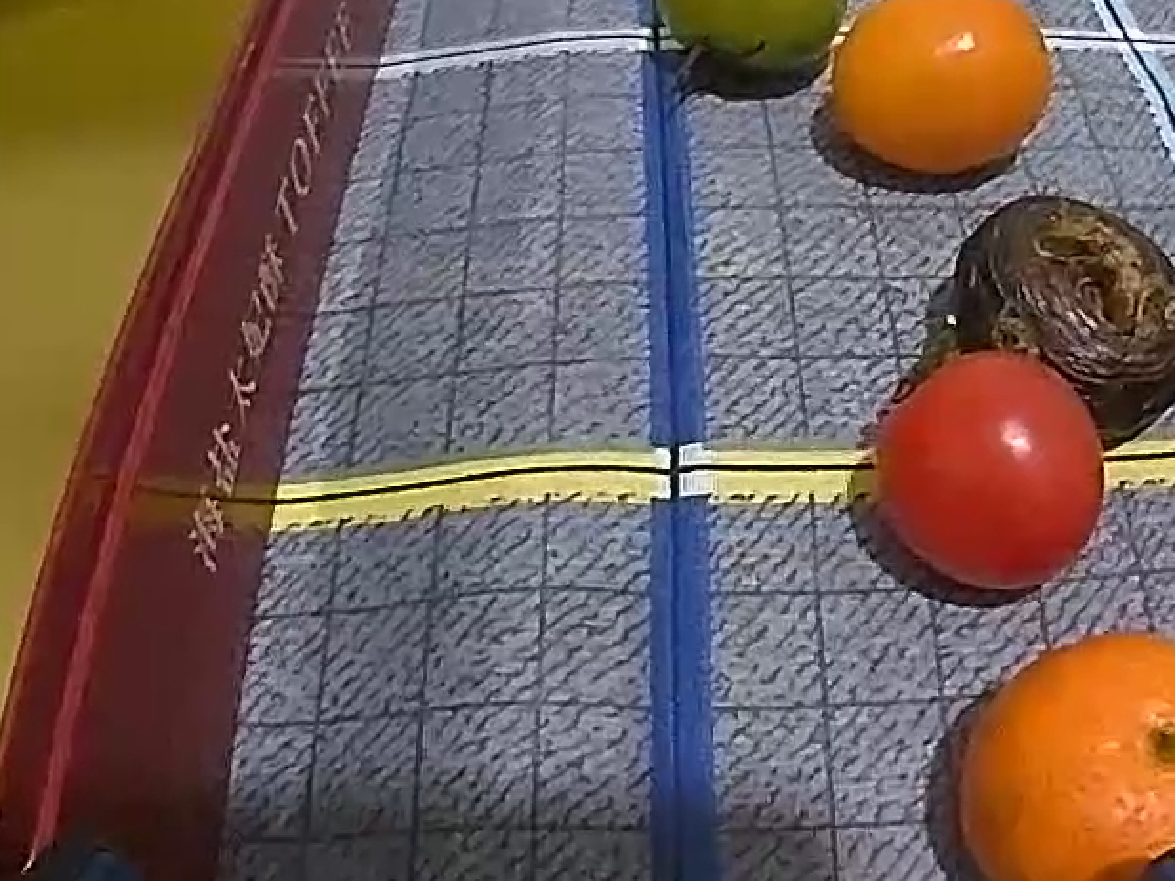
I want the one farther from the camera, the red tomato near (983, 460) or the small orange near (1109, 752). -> red tomato
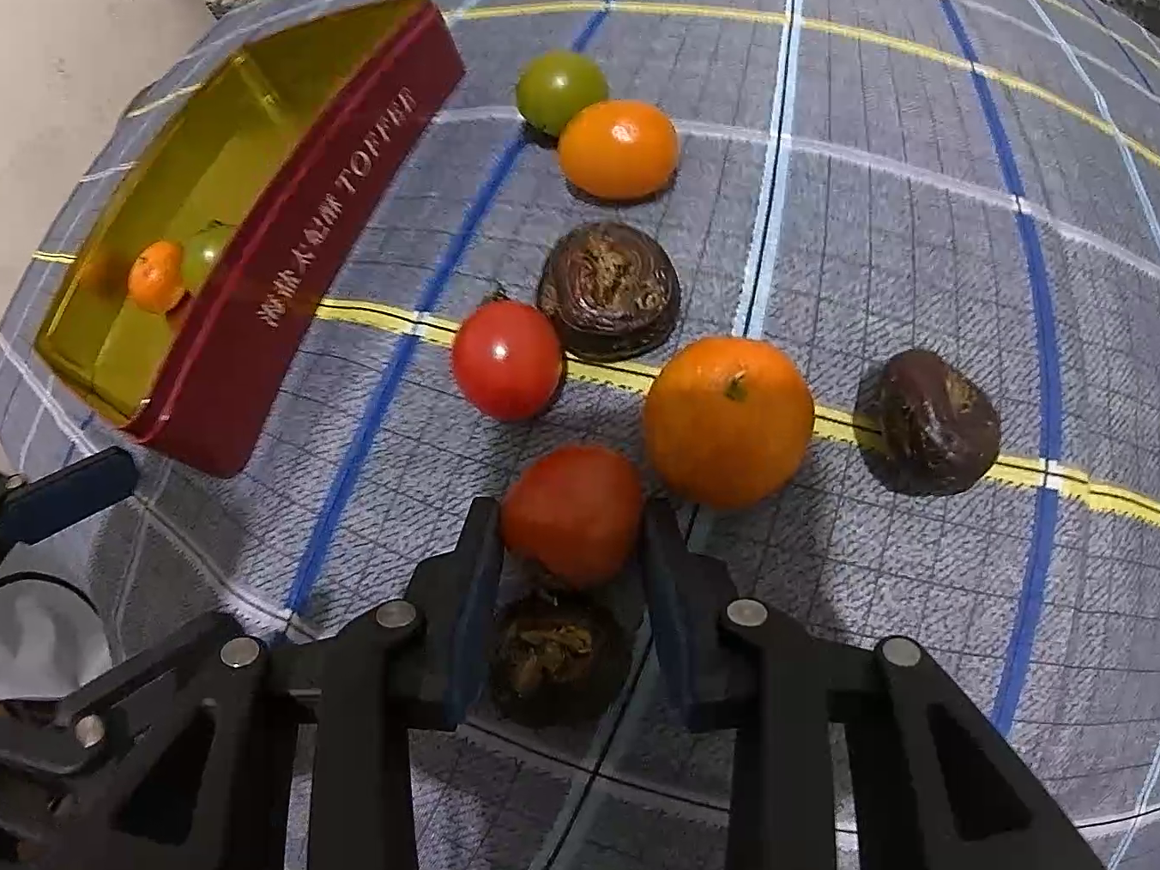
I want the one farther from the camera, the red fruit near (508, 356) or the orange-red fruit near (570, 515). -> red fruit
